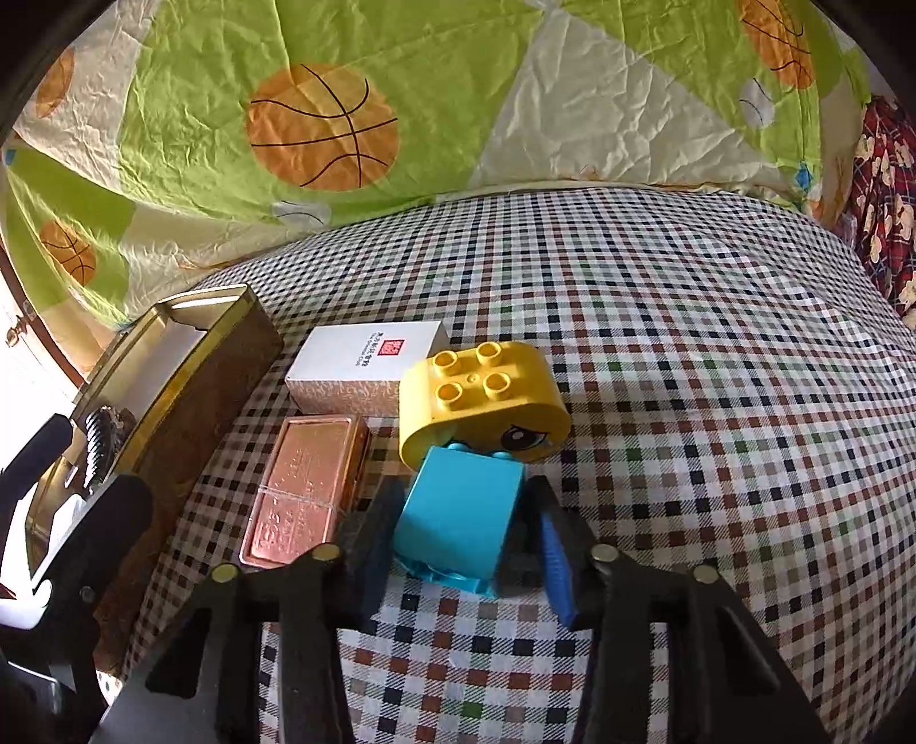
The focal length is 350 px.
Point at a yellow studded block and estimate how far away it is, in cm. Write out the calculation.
Location: (487, 398)
Opposite edges: (398, 410), (562, 398)
Span in the image = √((562 − 398)² + (410 − 398)²) = 164 px
True span ≈ 5.7 cm
Depth = focal length × true span ÷ span in the image = 350 × 5.7 ÷ 164 = 12.2 cm
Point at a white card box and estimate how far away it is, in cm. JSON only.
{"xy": [367, 364], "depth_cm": 15.3}
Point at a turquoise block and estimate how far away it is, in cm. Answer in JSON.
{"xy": [458, 515], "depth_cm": 9.8}
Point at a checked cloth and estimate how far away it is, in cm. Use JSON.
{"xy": [687, 344], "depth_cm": 15.8}
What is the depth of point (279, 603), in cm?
6.1
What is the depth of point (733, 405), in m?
0.130
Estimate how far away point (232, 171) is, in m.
0.263
